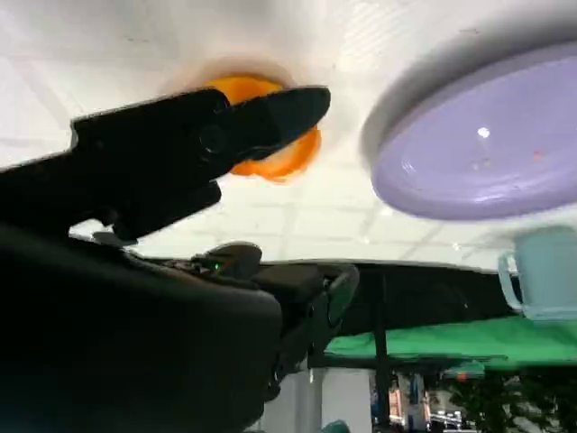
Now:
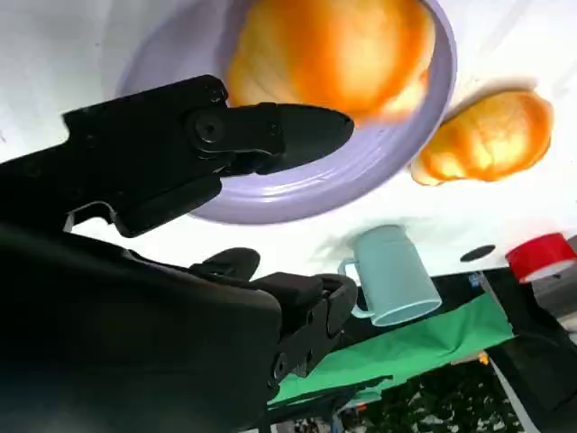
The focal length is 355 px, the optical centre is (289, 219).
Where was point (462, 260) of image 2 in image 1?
out of view
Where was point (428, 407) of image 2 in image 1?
[526, 393]
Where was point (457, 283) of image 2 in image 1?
out of view
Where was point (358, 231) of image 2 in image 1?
[527, 227]
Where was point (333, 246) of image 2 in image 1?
[494, 235]
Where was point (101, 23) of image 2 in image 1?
[395, 78]
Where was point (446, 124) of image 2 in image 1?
out of view
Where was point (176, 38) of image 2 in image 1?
[446, 85]
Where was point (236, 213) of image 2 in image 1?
[432, 208]
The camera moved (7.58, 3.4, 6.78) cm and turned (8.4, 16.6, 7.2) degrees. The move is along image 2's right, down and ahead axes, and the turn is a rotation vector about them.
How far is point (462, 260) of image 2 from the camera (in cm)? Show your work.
Same point in image 1: out of view, so can't triangulate
Estimated depth ≈ 58.3 cm
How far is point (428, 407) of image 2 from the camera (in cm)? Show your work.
Same point in image 1: (526, 393)
Lens distortion: small
Corrected for the turn = (526, 393) rotated by (-8.4, -16.6, -7.2) degrees = (430, 408)
Parallax in x = 430 − 428 = 2 px, too small to triangulate
Estimated depth ≈ 380.8 cm
